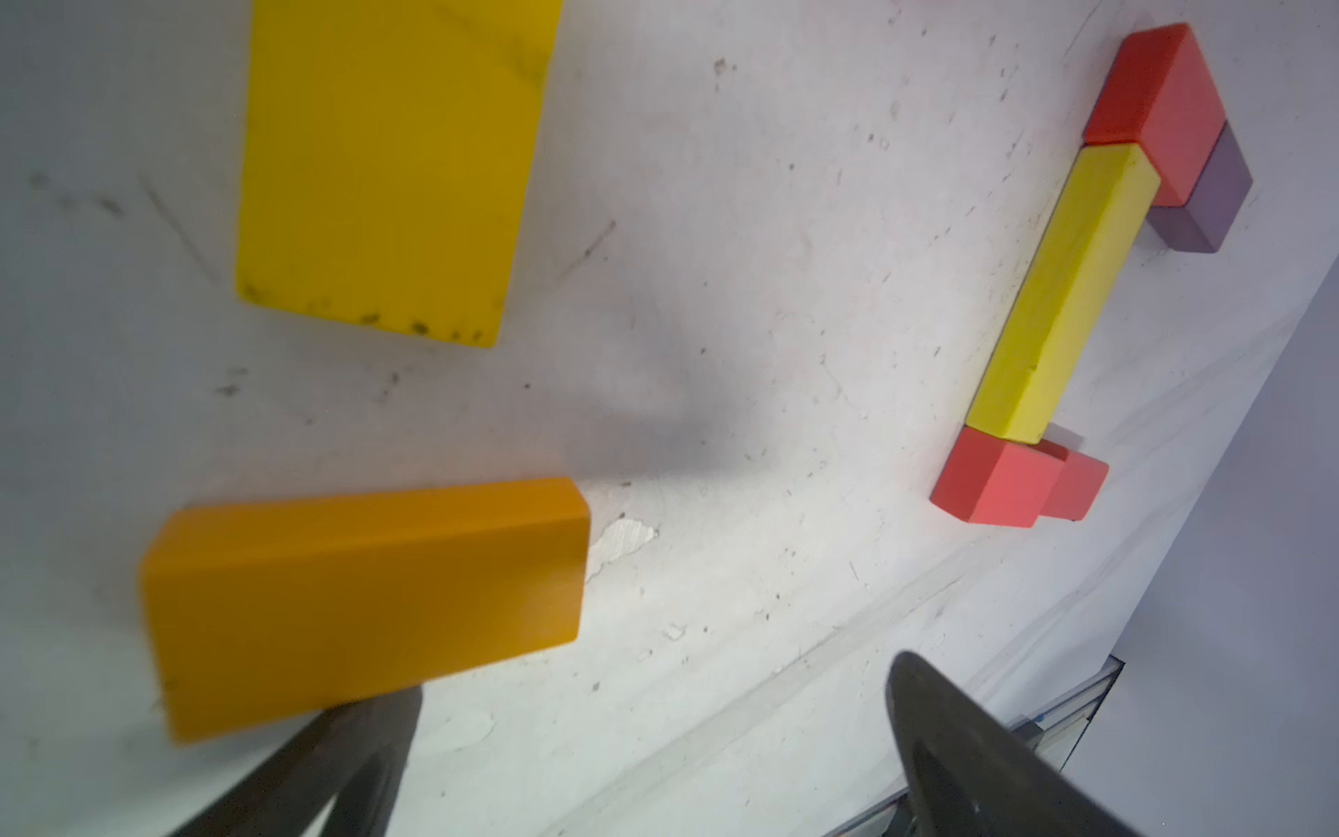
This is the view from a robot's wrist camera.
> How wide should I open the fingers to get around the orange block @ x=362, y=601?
3.1 cm
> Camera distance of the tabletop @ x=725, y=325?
10.6 cm
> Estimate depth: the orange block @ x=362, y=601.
7.1 cm
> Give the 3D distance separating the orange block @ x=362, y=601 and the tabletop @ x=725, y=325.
8.3 cm
